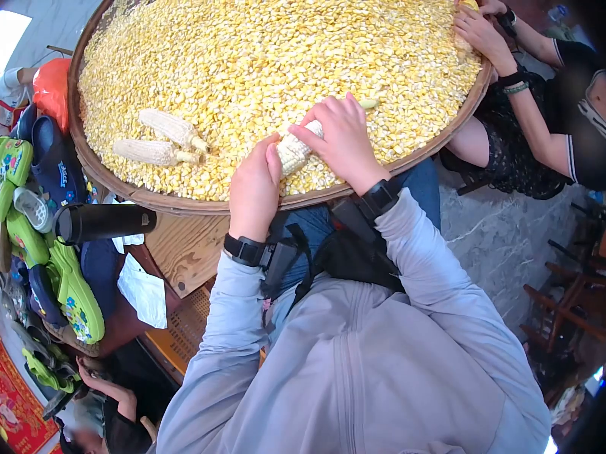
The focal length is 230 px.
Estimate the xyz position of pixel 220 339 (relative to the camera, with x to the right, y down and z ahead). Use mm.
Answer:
(-117, 165, 295)

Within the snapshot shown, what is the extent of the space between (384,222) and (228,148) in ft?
0.917

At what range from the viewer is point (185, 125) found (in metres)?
0.332

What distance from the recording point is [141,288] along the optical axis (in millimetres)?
480

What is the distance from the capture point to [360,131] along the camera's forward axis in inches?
11.62

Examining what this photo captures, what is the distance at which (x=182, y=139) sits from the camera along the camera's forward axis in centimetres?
33.0

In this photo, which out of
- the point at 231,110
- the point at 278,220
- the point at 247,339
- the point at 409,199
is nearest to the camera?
the point at 409,199

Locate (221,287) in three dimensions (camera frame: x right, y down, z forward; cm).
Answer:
(-11.4, 8.7, 30.9)

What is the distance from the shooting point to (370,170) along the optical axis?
281 millimetres

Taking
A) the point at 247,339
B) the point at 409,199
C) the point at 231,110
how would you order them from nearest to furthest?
the point at 409,199 < the point at 247,339 < the point at 231,110

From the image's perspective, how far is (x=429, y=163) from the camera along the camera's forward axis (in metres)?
0.506

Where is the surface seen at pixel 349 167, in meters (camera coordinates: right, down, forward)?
(0.060, -0.076, 0.286)

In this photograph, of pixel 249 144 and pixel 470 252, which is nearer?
pixel 249 144

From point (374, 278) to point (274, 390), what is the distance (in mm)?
254

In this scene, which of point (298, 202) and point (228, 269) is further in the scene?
point (298, 202)

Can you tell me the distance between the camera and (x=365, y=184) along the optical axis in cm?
28.8

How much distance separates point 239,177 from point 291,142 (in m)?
0.088

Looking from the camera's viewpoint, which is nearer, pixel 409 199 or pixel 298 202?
pixel 409 199

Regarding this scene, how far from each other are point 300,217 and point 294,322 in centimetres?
21.0

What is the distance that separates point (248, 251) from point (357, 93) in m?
0.305

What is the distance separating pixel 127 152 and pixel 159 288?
324 mm

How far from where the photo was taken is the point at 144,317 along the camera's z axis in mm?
483

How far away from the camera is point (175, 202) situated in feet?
1.145
